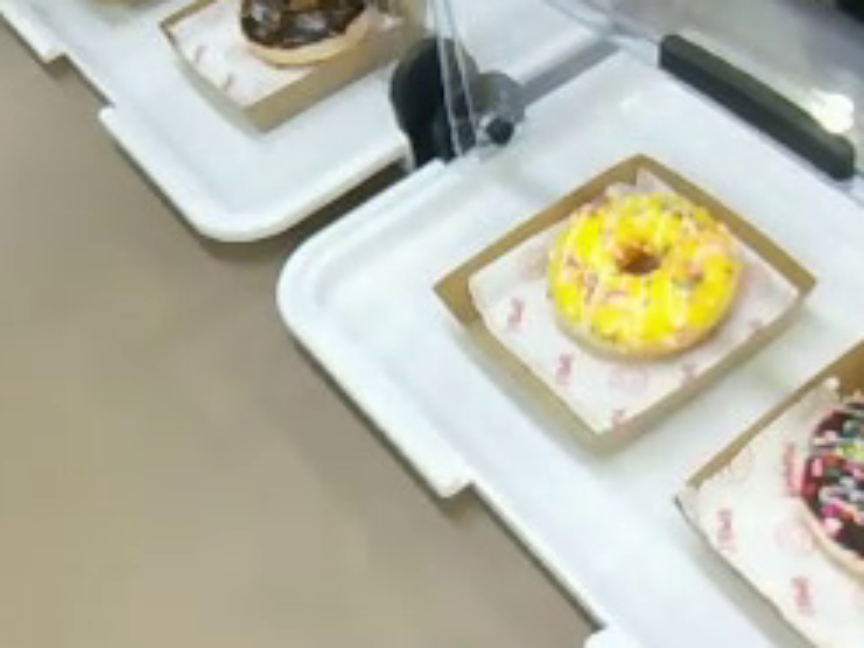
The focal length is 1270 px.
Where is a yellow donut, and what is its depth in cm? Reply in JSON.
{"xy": [641, 264], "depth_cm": 60.5}
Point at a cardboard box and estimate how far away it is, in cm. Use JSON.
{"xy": [648, 390], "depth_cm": 57.9}
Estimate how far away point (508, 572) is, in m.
0.557
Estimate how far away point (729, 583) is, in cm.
51.4
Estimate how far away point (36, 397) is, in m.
0.704
